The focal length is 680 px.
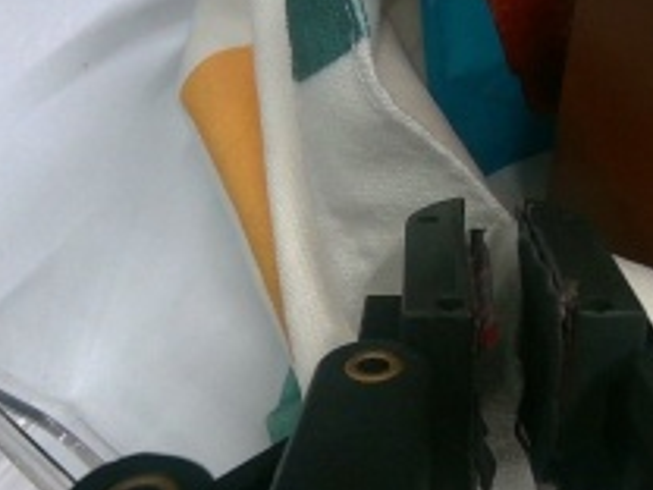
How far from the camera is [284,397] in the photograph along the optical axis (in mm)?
177

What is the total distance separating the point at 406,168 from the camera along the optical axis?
10.3 centimetres

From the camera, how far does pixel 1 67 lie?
0.27m

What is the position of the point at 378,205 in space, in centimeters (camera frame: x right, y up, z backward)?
(0.8, 0.6, -10.7)

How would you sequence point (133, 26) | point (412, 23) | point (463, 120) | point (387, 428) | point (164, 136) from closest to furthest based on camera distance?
point (387, 428)
point (412, 23)
point (463, 120)
point (164, 136)
point (133, 26)

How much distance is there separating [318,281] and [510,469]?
0.04 meters

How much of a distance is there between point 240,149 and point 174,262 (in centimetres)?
6.4

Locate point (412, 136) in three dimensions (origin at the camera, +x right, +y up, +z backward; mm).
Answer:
(13, 16, -100)

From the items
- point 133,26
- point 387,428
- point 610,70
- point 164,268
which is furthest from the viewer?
point 133,26

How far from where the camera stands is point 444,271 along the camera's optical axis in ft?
0.27

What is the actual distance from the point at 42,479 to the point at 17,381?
1.19 inches

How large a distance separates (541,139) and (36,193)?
16.3 centimetres

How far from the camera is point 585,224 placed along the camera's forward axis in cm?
9.2

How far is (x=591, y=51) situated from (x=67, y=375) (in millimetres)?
164

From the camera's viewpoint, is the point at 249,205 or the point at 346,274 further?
the point at 249,205

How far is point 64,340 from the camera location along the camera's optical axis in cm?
20.8

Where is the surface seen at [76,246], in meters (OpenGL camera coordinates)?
(-0.076, 0.000, -0.224)

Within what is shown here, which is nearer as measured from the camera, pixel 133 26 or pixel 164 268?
pixel 164 268

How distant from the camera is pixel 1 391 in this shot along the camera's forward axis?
0.20 m

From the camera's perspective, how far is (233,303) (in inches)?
7.95

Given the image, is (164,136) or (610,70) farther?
(164,136)

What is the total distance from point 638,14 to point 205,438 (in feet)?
0.48

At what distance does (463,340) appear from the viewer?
7.5 centimetres
